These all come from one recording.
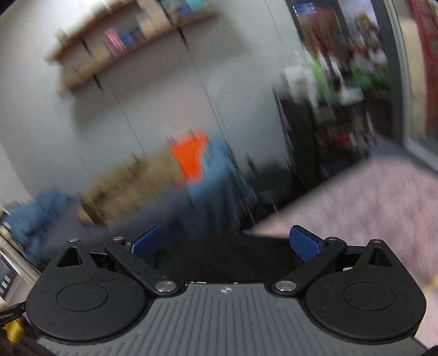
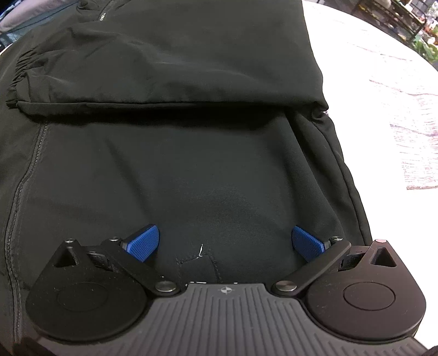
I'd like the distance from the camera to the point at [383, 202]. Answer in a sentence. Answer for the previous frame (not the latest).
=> The point at [383, 202] appears at a camera distance of 35.6 cm.
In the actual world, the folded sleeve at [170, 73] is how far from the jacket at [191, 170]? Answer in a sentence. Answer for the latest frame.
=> The distance separating the folded sleeve at [170, 73] and the jacket at [191, 170] is roughly 8.9 cm.
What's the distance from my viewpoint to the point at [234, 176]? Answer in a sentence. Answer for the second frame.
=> Seen from the camera, the point at [234, 176] lies at a depth of 15.4 cm.
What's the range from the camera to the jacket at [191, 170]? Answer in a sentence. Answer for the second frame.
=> The jacket at [191, 170] has a depth from the camera of 15.4 cm.
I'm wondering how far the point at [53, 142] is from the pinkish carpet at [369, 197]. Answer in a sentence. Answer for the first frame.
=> Measured point to point, the pinkish carpet at [369, 197] and the point at [53, 142] are 208.0 cm apart.
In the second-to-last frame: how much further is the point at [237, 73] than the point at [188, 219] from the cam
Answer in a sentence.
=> The depth gap between the point at [188, 219] and the farther point at [237, 73] is 29.9 cm.
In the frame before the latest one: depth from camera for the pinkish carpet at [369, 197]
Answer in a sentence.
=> The pinkish carpet at [369, 197] is at a depth of 38.9 cm.
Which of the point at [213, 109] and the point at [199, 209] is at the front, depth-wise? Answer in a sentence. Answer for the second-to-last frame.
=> Looking at the point at [213, 109] and the point at [199, 209], the camera sits closer to the point at [199, 209].
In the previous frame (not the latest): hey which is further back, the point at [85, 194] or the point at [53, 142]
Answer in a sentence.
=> Ranking the point at [85, 194] and the point at [53, 142] by depth, the farther comes out as the point at [53, 142].
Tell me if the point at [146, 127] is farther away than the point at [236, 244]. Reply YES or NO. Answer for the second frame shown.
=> YES
